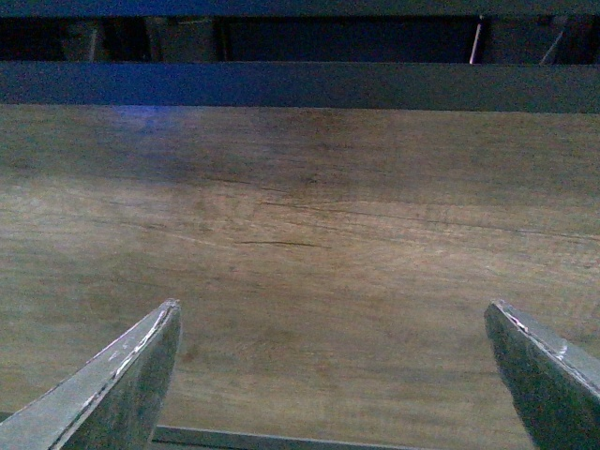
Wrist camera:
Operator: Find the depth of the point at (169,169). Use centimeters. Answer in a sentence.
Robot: The range from the camera to the point at (169,169) is 31 cm.
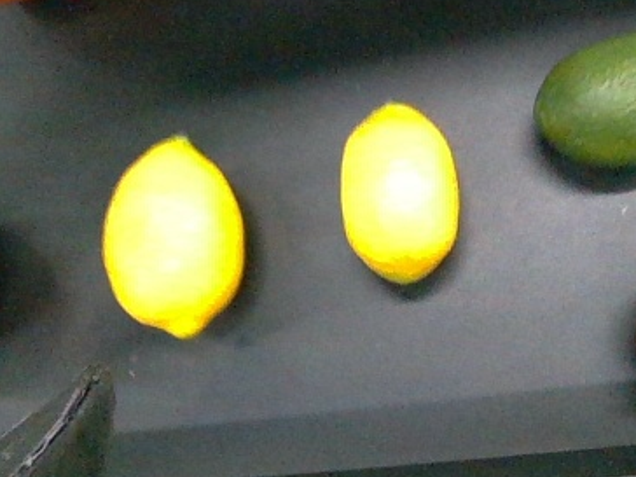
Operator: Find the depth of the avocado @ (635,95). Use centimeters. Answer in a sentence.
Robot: The range from the camera to the avocado @ (635,95) is 26 cm.
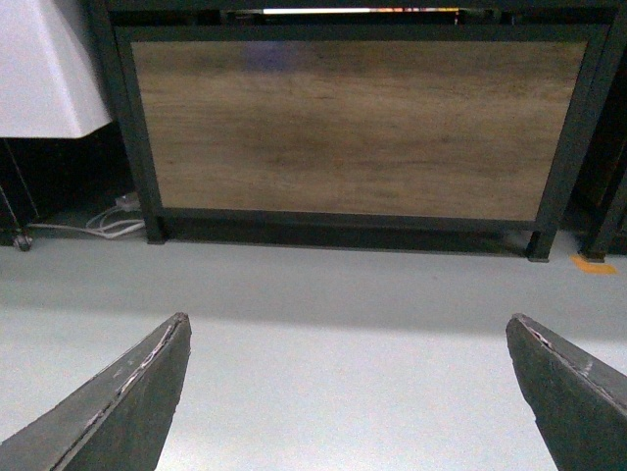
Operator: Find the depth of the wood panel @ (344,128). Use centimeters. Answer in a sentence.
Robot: The range from the camera to the wood panel @ (344,128) is 92 cm.
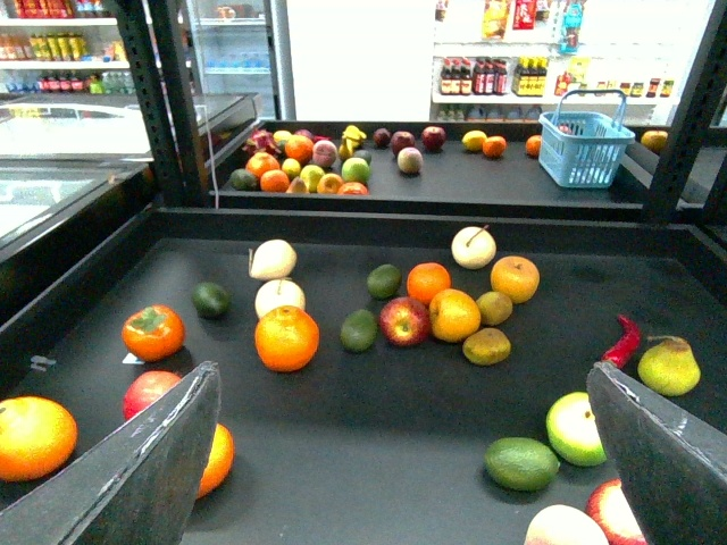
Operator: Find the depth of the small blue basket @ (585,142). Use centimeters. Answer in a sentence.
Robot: The range from the camera to the small blue basket @ (585,142) is 134 cm.
